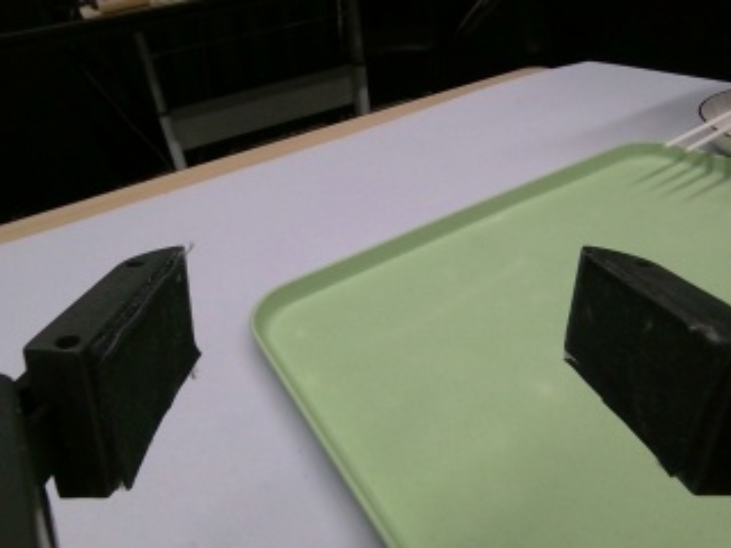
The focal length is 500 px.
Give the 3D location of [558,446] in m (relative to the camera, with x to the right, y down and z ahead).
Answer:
(0.083, 0.074, 0.216)

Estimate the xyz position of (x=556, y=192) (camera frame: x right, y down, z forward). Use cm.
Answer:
(15.0, -6.4, 39.6)

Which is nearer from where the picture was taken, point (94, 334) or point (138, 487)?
point (94, 334)

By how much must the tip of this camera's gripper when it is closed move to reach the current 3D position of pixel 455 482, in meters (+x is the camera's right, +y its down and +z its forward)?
(0.031, 0.085, 0.094)

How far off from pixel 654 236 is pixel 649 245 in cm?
1.4

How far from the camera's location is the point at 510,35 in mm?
1130

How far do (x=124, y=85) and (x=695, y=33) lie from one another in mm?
1813

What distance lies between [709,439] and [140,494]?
220mm

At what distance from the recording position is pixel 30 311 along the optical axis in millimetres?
337

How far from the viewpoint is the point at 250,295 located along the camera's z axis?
32.8cm

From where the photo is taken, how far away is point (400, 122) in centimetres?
57.0

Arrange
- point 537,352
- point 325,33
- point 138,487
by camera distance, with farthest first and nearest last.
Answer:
point 325,33 → point 537,352 → point 138,487

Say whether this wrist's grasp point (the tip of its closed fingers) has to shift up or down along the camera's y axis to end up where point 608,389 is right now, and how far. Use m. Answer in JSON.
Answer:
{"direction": "down", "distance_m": 0.020}

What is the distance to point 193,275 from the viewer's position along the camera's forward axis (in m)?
0.356

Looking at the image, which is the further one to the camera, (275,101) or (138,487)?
(275,101)

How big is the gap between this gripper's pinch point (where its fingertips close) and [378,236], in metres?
0.263

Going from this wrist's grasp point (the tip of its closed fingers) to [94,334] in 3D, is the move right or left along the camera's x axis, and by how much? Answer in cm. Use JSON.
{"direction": "left", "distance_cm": 4.4}

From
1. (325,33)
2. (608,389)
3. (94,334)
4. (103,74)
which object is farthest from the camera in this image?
(325,33)

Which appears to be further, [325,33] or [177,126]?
[325,33]

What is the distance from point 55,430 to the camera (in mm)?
68

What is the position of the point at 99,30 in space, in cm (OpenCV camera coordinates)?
(-66.1, -60.4, 119.9)

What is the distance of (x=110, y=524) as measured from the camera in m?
0.206

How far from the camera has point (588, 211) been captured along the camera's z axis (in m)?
0.369

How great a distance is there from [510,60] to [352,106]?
1094 mm

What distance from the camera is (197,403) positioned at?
256 mm

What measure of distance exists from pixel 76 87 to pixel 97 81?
0.311 ft

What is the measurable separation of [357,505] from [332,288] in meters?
0.147
